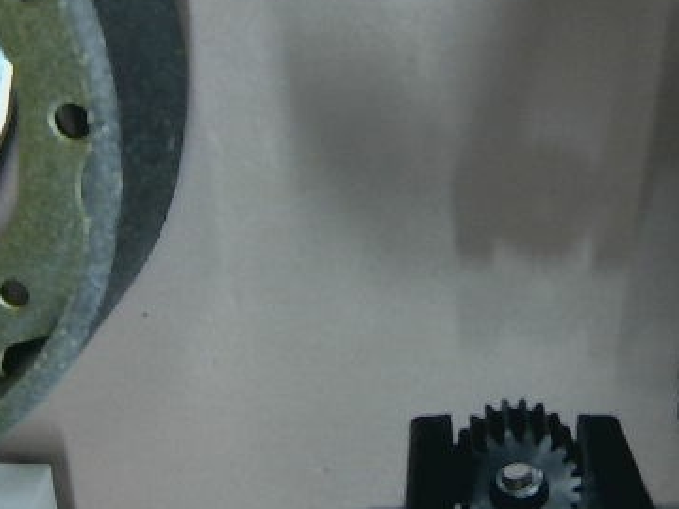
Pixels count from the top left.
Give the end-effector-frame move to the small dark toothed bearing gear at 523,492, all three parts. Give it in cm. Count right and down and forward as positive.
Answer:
(+0.1, +0.2, -0.5)
